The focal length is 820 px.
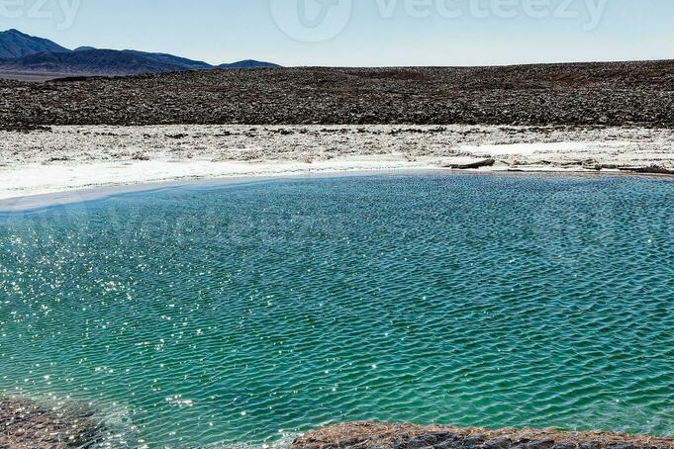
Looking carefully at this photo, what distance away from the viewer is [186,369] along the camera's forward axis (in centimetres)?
1179

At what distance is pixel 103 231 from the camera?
73.2 feet

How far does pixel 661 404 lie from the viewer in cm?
994

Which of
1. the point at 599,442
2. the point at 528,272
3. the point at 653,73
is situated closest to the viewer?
the point at 599,442

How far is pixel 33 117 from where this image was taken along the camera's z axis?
5083cm

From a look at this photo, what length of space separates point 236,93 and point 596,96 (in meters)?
25.6

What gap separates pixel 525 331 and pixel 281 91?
169 ft

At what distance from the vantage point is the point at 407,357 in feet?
39.0

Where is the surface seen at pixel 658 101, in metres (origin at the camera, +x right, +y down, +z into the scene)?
(19.34, -7.38, 48.69)

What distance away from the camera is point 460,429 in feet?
31.2

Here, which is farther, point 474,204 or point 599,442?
point 474,204

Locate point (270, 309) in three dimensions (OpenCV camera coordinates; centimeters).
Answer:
(-115, 150, 1448)

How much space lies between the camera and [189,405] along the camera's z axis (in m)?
10.5

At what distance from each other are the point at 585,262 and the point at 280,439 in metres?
9.74

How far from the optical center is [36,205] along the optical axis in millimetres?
26834

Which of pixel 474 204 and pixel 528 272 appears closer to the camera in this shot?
pixel 528 272

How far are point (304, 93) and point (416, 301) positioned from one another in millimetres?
47424

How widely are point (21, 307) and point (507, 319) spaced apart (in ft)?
28.9

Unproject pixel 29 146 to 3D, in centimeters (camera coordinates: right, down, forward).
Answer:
(-1430, -358, 3929)

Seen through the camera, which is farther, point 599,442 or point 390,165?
point 390,165

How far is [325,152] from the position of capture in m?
37.5

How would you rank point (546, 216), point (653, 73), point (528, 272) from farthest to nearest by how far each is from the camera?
point (653, 73)
point (546, 216)
point (528, 272)

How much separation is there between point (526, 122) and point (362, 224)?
25810mm
